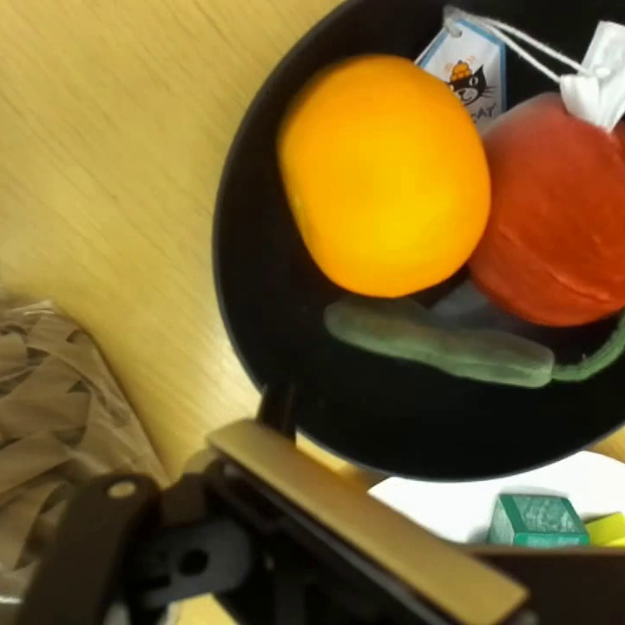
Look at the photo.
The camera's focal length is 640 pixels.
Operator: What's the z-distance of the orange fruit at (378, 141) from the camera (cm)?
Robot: 17.7
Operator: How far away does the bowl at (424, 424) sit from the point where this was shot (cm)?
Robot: 25.4
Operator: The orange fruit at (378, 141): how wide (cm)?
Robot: 6.0
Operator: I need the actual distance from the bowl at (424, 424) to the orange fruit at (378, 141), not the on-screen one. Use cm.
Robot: 12.2
